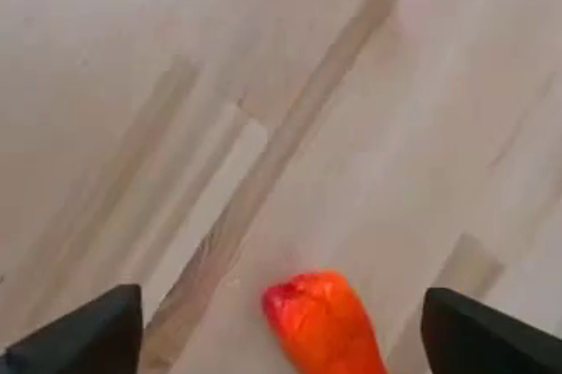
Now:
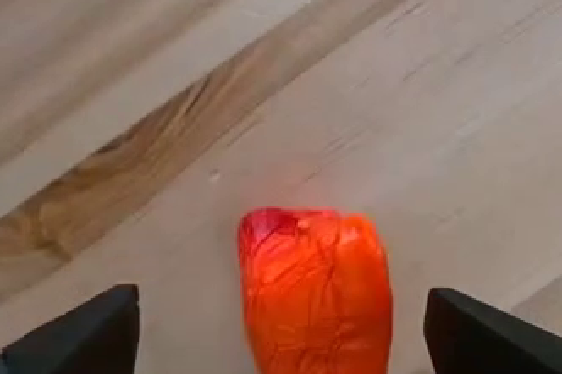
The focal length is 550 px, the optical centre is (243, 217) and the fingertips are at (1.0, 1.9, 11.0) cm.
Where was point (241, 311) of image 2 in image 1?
[284, 357]
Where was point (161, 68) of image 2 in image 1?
[187, 232]
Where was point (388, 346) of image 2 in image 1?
[374, 337]
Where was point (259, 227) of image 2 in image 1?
[275, 299]
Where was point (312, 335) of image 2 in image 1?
[330, 348]
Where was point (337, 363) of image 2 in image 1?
[349, 357]
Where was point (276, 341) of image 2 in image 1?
[314, 362]
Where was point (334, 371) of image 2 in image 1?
[349, 363]
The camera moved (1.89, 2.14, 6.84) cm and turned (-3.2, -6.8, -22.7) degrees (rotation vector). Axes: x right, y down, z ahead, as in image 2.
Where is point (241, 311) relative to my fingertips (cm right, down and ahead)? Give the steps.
Match in image 1: (284, 357)
Lens distortion: small
Without the rotation = (284, 357) rotated by (3.2, 6.8, 22.7) degrees = (296, 344)
Shift in x = 296 - 241 = 55 px
Pixels from centre = 296 - 243 = 53 px
Depth = (focal length * move right - pixels from centre * move ahead) / shift = (550 * 1.89 - 53 * 6.84) / 55 = (1039.5 - 362.52) / 55 = 676.98 / 55 = 12.3 cm
Right of the camera = (x - centre x) * depth / focal length = (241 - 243) * 12.3 / 550 = 0.0 cm
Down from the camera = (y - centre y) * depth / focal length = (311 - 217) * 12.3 / 550 = 2.1 cm
From the fingertips = (right, down, depth) - fingertips = (0.0, 2.1, 12.3) - (1.0, 1.9, 11.0) = (-1.0, 0.2, 1.3) cm
If I closed now, would that point be between the fingertips? maybe
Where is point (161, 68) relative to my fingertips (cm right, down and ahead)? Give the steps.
Match in image 1: (187, 232)
Lens distortion: small
Without the rotation = (187, 232) rotated by (3.2, 6.8, 22.7) degrees = (255, 192)
Shift in y = 192 - 68 = 124 px
Pixels from centre = 192 - 217 = -25 px
Depth = (focal length * move down - pixels from centre * move ahead) / shift = (550 * 2.14 - (-25) * 6.84) / 124 = (1177 - (-171)) / 124 = 1348 / 124 = 10.9 cm
Right of the camera = (x - centre x) * depth / focal length = (161 - 243) * 10.9 / 550 = -1.6 cm
Down from the camera = (y - centre y) * depth / focal length = (68 - 217) * 10.9 / 550 = -3.0 cm
From the fingertips = (right, down, depth) - fingertips = (-1.6, -3.0, 10.9) - (1.0, 1.9, 11.0) = (-2.6, -4.9, -0.1) cm
If I closed now, would that point be between the fingertips? no
